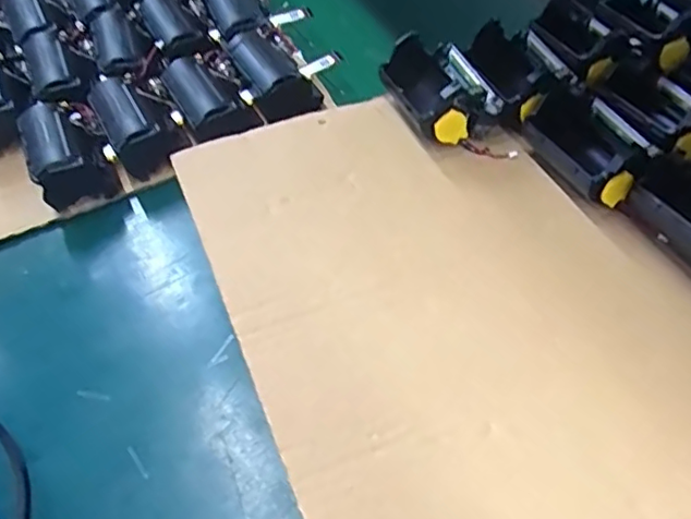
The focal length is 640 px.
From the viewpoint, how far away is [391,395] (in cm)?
29.5

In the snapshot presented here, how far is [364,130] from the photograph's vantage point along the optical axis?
1.305 feet

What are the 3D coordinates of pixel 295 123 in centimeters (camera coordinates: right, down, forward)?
(-3.1, -8.6, 40.1)

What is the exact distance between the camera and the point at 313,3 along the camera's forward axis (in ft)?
1.749

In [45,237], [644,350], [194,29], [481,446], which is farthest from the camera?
[194,29]

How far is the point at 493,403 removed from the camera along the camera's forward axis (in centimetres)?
29.2

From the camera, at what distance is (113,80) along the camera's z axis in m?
0.432

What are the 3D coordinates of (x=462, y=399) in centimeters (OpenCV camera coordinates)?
(5.4, 6.5, 29.3)

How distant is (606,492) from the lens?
10.77 inches

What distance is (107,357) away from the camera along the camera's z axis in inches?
14.70

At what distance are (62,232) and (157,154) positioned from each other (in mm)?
82

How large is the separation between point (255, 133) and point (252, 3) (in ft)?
0.483

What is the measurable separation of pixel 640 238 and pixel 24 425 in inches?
14.03

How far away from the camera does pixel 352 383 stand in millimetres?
297

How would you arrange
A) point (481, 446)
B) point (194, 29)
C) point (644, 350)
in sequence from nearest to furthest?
point (481, 446), point (644, 350), point (194, 29)

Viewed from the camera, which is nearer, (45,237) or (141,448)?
(141,448)

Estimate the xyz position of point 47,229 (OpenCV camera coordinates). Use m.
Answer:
(-0.199, -0.020, 0.424)

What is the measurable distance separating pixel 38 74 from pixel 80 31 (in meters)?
0.064

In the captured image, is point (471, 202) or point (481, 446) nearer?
point (481, 446)

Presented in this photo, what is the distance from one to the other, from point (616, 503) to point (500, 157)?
20.3 centimetres

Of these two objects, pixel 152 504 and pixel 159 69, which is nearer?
pixel 152 504

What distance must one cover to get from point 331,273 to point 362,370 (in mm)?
58

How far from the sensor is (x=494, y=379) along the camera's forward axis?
0.300 m
